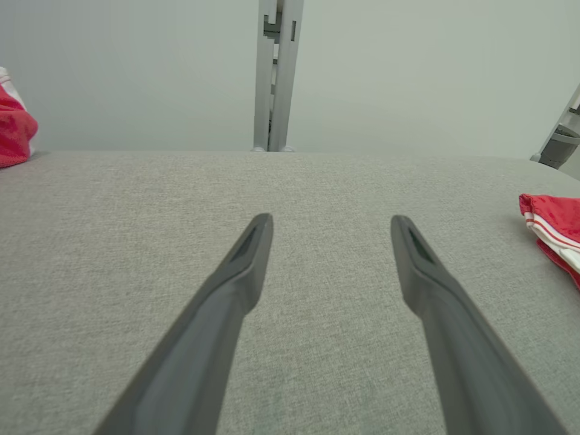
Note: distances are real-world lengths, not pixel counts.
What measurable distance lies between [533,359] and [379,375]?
0.112 meters

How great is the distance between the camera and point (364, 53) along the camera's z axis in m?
0.603

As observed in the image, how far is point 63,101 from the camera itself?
0.532 meters

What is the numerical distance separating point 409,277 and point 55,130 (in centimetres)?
68.5

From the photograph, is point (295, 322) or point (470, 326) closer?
point (470, 326)

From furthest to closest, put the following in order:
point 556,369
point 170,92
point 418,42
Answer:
1. point 418,42
2. point 170,92
3. point 556,369

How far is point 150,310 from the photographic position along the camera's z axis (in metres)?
0.181

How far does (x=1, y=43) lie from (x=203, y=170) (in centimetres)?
44.3

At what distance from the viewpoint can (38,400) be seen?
0.142 m

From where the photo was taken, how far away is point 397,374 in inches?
6.45

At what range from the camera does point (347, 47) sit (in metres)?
0.588

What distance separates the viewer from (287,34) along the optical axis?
0.551m

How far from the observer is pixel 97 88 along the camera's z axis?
1.754 ft

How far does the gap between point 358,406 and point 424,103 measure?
2.473 ft

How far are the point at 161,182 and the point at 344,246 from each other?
183mm

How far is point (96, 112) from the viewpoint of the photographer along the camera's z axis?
557 millimetres

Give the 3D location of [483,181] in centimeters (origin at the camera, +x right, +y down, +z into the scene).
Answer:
(27.2, -5.1, 38.1)

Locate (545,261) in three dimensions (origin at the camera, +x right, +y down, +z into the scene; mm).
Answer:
(246, 43, 254)

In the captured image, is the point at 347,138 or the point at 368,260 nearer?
the point at 368,260

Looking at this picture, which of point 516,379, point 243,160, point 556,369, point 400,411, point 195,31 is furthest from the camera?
point 195,31

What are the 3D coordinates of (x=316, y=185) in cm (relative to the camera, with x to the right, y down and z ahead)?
(3.0, -3.5, 31.4)

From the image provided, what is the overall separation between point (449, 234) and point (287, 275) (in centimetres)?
16.7

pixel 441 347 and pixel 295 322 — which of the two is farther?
pixel 295 322
